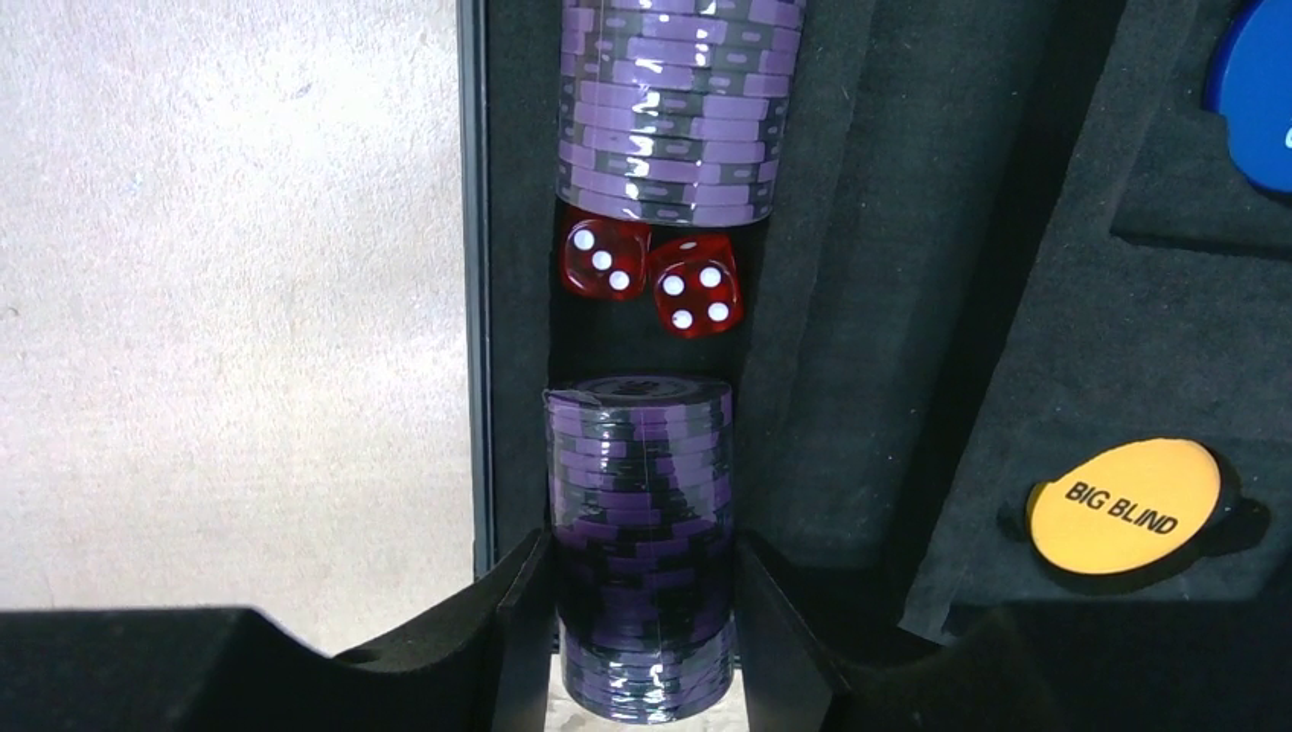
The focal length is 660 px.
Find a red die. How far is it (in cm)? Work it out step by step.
Pixel: (692, 263)
Endpoints: (686, 239), (705, 334)
Apparent size = √((705 − 686)² + (334 − 239)²) = 97 px
Actual size ≈ 2.0 cm
Depth = focal length × actual size / apparent size = 660 × 2.0 / 97 = 13.6 cm
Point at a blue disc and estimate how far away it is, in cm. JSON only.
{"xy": [1250, 84], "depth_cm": 12.7}
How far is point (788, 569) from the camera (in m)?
0.11
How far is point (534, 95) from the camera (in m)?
0.12
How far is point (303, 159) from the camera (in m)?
0.17
